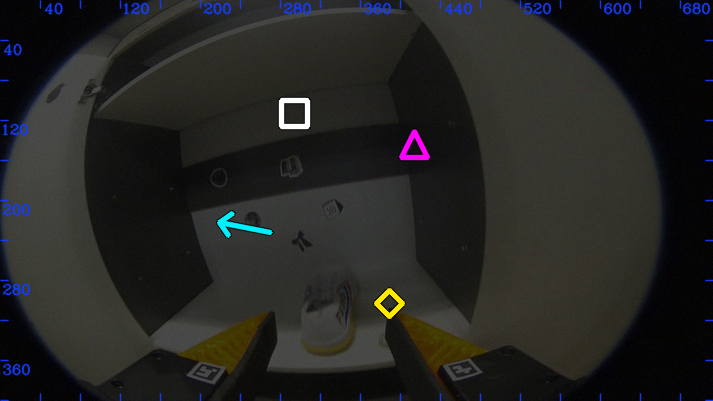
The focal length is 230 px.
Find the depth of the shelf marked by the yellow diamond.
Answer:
roughly 12.2 inches
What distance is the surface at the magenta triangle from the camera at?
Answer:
roughly 14.6 inches
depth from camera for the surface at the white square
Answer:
roughly 16.4 inches
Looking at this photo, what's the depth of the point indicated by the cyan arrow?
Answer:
roughly 16.4 inches
